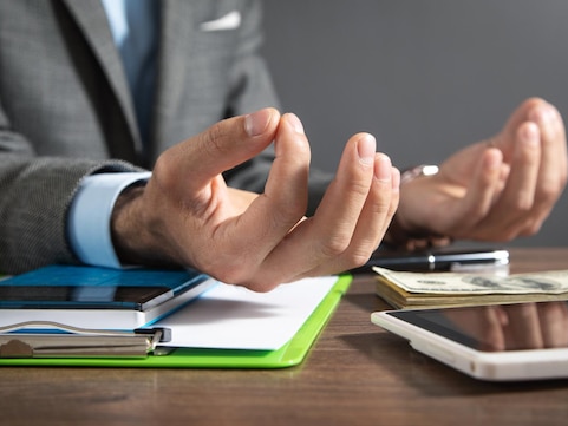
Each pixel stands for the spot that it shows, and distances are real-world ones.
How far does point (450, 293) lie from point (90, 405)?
298mm

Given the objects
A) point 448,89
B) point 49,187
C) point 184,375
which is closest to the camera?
point 184,375

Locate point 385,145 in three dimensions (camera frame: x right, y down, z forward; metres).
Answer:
(0.24, -0.16, 1.79)

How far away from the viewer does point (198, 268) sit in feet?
1.84

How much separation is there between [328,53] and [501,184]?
0.93 metres

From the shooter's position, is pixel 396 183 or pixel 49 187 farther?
pixel 49 187

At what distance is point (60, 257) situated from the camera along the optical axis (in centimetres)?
75

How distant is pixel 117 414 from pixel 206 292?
29cm

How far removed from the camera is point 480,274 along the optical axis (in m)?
0.71

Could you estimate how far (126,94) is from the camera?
115 cm

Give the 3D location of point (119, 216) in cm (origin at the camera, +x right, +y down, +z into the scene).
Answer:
(-15, 0, 70)

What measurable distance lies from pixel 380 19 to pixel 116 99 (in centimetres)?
83

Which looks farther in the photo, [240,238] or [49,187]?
[49,187]

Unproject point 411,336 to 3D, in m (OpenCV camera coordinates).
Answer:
(0.07, 0.07, 0.44)

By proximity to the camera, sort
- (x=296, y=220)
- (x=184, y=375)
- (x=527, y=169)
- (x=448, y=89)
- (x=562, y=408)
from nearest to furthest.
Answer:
(x=562, y=408) < (x=184, y=375) < (x=296, y=220) < (x=527, y=169) < (x=448, y=89)

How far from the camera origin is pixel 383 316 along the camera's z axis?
478 mm

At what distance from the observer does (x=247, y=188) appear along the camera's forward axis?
4.08 feet

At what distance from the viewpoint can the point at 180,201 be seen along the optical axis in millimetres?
544

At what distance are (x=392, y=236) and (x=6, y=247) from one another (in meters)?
0.49

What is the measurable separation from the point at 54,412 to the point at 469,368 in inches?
7.8

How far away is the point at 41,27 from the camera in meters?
1.14

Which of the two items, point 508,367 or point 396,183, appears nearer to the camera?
point 508,367

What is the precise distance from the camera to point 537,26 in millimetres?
1746
